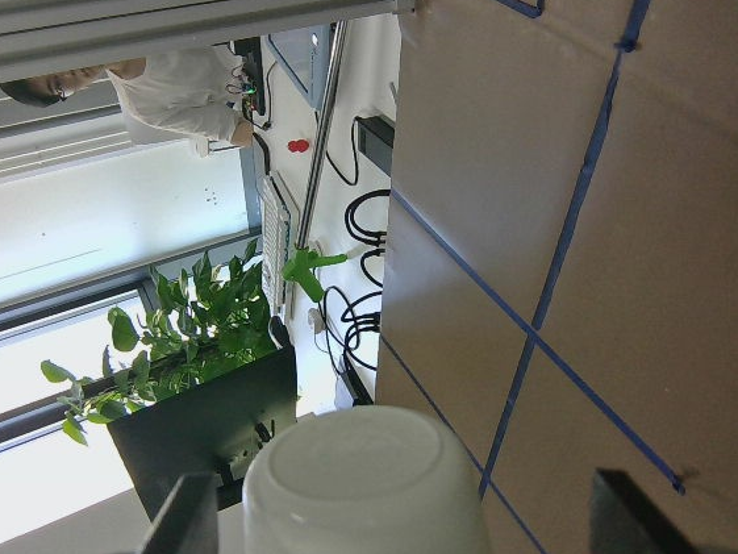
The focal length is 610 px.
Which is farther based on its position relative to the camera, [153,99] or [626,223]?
[153,99]

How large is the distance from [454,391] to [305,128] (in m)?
0.555

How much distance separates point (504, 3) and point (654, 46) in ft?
0.414

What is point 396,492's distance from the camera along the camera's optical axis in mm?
140

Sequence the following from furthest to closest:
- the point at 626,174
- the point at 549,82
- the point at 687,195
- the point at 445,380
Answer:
the point at 445,380, the point at 549,82, the point at 626,174, the point at 687,195

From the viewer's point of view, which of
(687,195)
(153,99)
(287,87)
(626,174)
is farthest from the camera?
(153,99)

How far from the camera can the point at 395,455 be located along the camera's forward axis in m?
0.150

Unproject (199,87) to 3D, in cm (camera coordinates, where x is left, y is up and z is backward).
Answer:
(42.7, 47.6, -152.0)

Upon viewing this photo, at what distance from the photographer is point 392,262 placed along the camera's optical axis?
2.409ft

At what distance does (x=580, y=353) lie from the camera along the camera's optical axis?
1.591 ft

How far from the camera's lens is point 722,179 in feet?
1.098

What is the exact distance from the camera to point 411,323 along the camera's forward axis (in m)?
0.744

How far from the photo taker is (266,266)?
1.485 m

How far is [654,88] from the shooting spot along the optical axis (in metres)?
0.352

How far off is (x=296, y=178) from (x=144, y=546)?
3.558 feet

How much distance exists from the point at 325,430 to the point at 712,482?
14.12 inches

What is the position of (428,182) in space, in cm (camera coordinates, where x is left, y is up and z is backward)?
(-5.8, 9.4, -60.4)

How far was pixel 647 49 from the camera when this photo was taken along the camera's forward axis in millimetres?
349

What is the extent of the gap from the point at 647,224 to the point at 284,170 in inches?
36.07

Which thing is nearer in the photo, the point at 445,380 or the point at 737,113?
the point at 737,113

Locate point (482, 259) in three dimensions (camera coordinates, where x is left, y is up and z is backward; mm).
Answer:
(-104, 16, -564)

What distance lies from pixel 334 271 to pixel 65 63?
2.506ft

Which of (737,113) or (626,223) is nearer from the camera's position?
(737,113)
